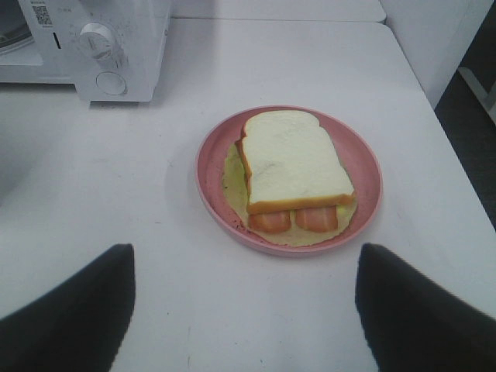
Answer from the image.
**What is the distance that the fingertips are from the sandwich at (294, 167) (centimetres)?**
28.3

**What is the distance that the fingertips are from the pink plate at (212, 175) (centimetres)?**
32.1

